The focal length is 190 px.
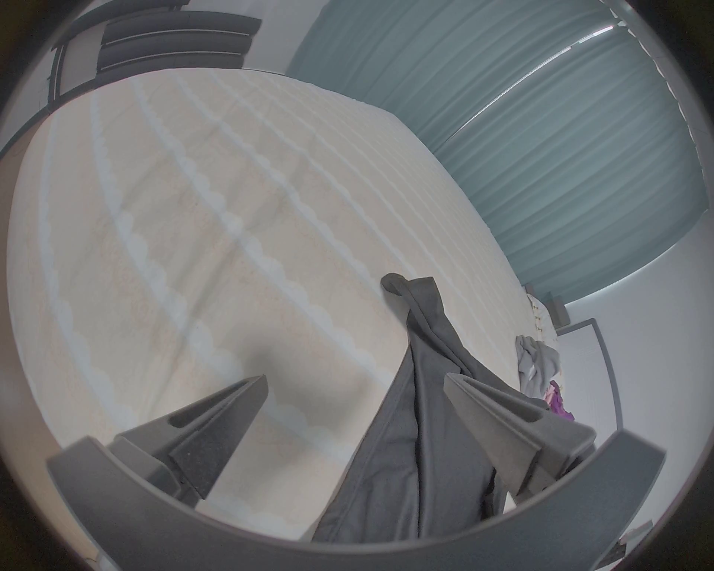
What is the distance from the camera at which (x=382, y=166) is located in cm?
36.4

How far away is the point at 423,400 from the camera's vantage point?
0.562ft

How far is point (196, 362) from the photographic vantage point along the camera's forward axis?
3.70 inches

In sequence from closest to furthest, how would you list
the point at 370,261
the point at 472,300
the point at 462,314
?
1. the point at 370,261
2. the point at 462,314
3. the point at 472,300

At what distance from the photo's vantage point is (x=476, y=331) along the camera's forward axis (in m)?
0.32

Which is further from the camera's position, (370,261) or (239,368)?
(370,261)

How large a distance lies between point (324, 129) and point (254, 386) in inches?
15.99

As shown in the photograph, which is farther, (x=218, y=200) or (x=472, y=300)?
(x=472, y=300)

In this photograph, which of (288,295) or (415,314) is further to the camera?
(415,314)

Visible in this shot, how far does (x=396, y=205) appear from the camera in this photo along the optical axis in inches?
12.63

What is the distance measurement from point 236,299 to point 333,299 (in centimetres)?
8.1

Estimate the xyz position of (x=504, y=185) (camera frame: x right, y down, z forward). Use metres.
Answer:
(1.030, -0.693, 1.038)

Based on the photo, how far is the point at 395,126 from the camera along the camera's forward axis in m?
0.72

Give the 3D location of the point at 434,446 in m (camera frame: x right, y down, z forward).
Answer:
(0.084, 0.172, 0.160)

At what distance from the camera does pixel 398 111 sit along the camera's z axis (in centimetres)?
106.9

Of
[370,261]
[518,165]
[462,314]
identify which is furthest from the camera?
[518,165]

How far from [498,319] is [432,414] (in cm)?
40.2

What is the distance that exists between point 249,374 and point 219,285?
0.07m

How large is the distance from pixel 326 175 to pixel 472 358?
0.33 meters

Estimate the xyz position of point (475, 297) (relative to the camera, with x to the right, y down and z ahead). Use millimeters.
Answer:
(260, 26, 380)

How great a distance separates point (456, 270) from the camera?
0.37 meters

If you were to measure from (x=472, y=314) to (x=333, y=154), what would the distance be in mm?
380

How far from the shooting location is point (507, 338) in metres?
0.44
